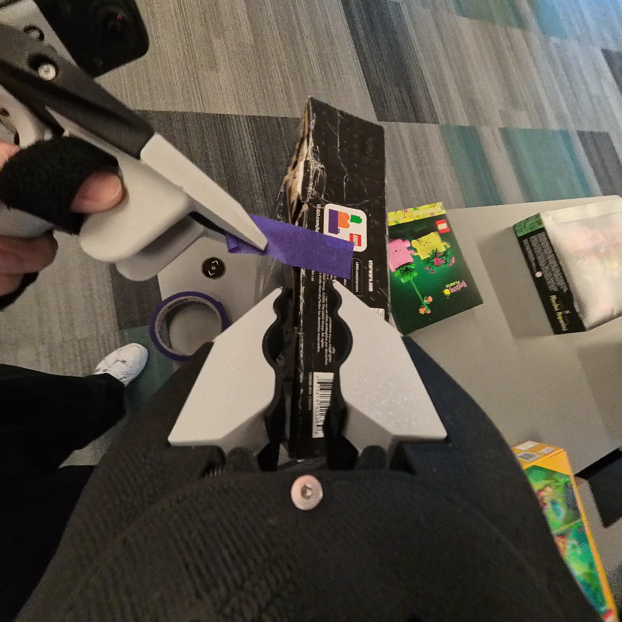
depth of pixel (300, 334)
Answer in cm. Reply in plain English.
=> Pixel (300, 334) sits about 14.5 cm away.
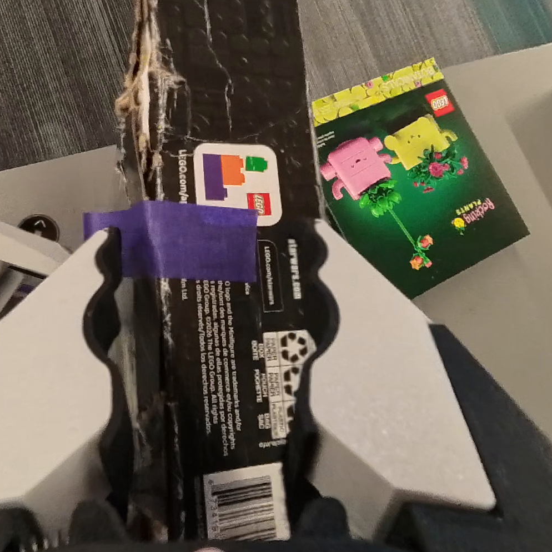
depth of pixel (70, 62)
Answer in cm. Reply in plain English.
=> Pixel (70, 62) sits about 106.5 cm away.
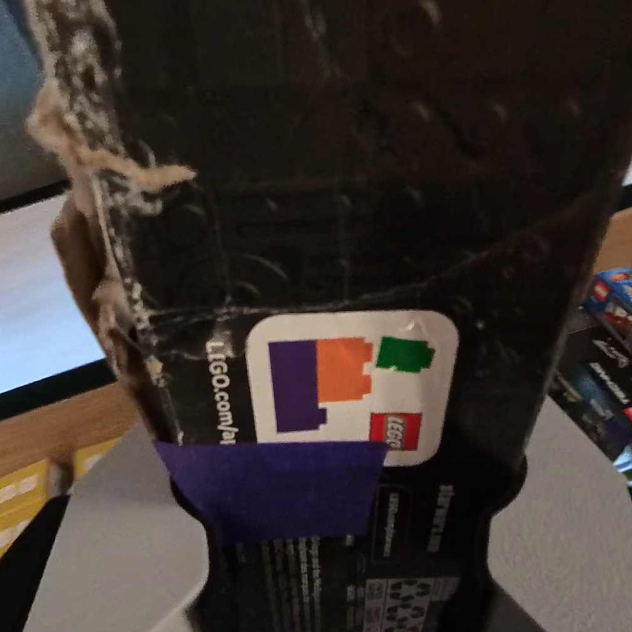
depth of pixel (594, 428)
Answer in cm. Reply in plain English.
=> Pixel (594, 428) sits about 76.8 cm away.
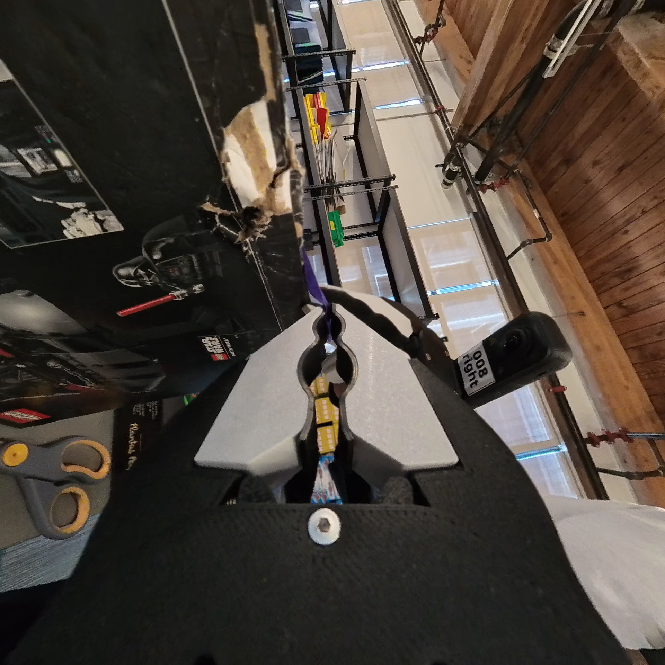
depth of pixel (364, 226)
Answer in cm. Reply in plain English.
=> Pixel (364, 226) sits about 293.4 cm away.
